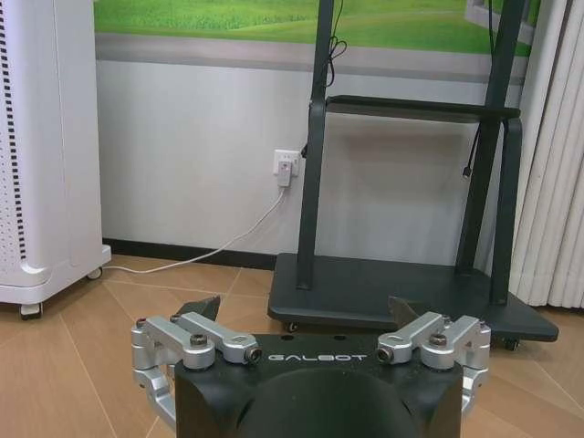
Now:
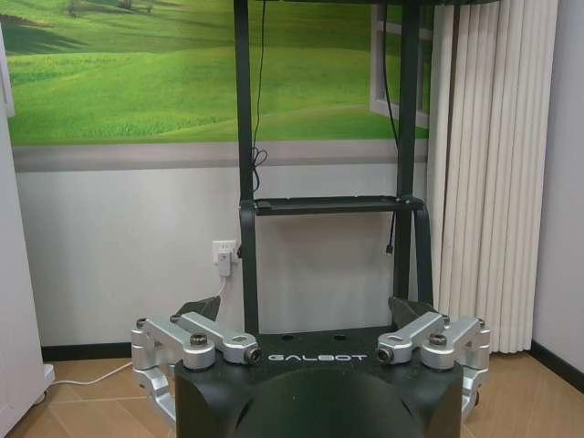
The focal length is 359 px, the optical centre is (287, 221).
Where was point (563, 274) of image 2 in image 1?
out of view
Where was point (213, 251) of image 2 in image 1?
[274, 160]
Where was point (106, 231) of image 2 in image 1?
[171, 128]
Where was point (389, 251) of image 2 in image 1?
[466, 174]
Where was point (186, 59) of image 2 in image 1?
out of view
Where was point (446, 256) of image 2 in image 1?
[533, 188]
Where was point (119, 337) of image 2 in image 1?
[173, 239]
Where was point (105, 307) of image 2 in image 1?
[162, 207]
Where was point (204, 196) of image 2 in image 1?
[272, 101]
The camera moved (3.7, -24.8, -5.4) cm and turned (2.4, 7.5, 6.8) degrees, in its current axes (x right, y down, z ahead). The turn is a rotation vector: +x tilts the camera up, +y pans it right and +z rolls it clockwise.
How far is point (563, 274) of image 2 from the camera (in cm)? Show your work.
Same point in image 1: out of view, so can't triangulate
Depth by eye: about 115.3 cm
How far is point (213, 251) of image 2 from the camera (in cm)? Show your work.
Same point in image 1: (274, 160)
Lens distortion: small
With the camera's turn undone = (274, 160) rotated by (-2.4, -7.5, -6.8) degrees = (220, 179)
Shift in y = 179 - 251 = -72 px
Pixels from centre = 179 - 221 = -42 px
Depth = (focal length * move down - pixels from centre * move ahead) / shift = (359 * (-24.8) - (-42) * (-5.4)) / (-72) = (-8903.2 - 226.8) / (-72) = -9130 / (-72) = 126.8 cm
